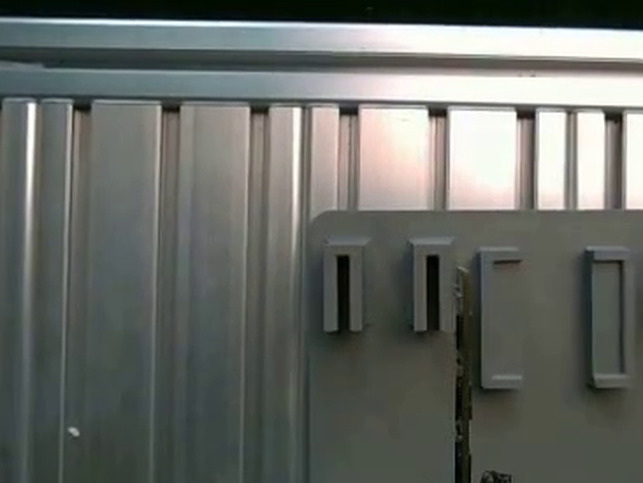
(1) How far away does the point at <122, 339> sit from the point where this was shot?
Solution: 31.8 centimetres
(2) For this image, determine the depth of the point at <83, 462>.
Solution: 32.1 centimetres
(3) I need to know if the point at <389, 269> is closer than 60 centimetres to the camera. True or false?
Solution: true
